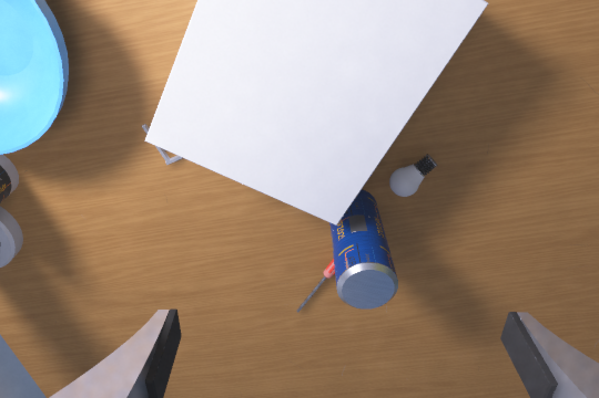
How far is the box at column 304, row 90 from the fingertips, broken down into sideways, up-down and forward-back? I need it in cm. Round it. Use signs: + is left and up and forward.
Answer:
[+1, +1, +23]
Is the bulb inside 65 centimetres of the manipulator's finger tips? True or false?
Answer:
true
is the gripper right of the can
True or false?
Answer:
false
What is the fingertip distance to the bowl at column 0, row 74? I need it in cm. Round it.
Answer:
43
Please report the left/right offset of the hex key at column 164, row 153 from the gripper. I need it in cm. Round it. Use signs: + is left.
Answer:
+15
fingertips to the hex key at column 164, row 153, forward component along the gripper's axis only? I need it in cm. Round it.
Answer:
32
